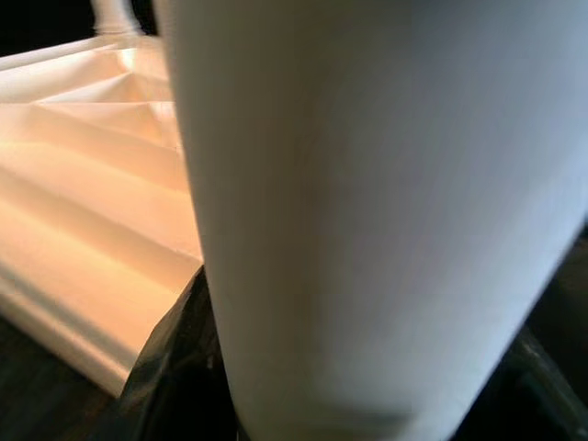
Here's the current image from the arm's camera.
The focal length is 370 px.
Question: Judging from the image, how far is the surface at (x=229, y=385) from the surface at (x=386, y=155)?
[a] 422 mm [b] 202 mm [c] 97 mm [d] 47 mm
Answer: [d] 47 mm

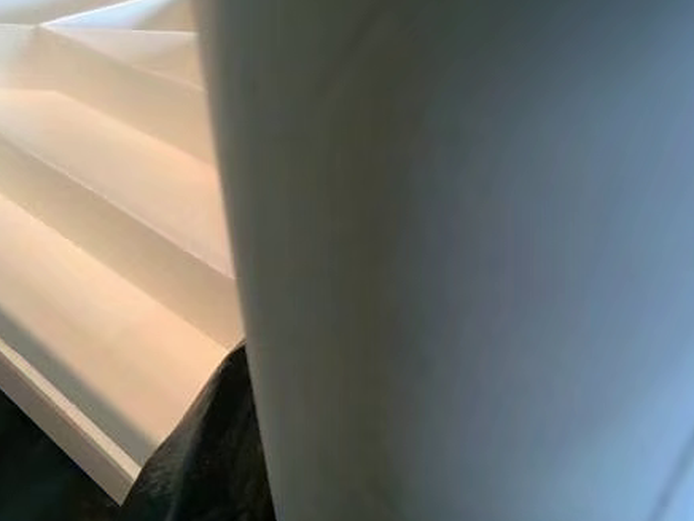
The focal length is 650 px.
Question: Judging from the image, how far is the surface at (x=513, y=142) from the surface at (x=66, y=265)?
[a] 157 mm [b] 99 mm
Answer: [a] 157 mm

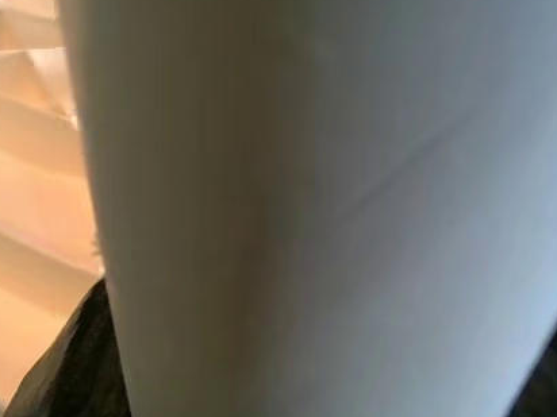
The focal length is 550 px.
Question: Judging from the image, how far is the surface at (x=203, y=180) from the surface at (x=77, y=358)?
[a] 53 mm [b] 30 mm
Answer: [b] 30 mm

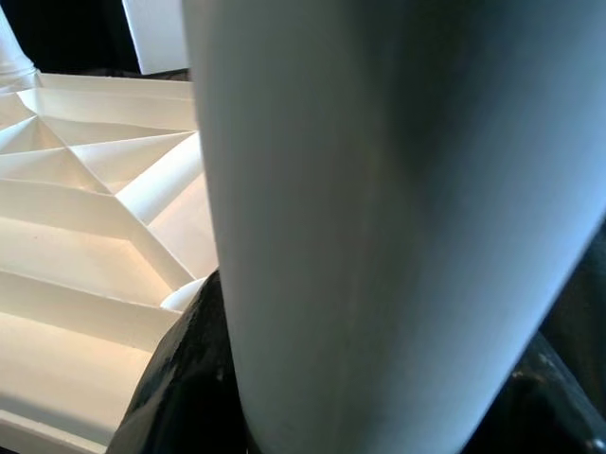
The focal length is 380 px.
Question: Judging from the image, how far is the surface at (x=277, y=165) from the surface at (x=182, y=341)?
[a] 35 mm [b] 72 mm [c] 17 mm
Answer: [a] 35 mm

